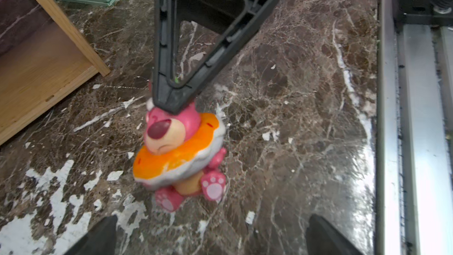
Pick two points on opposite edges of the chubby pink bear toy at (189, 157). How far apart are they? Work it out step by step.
True size ≈ 4.6 cm
Edges: (137, 153), (222, 160)
Size in pixels = √((222 - 137)² + (160 - 153)²) = 85 px
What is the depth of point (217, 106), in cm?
22.4
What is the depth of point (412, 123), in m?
0.178
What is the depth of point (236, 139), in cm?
20.1
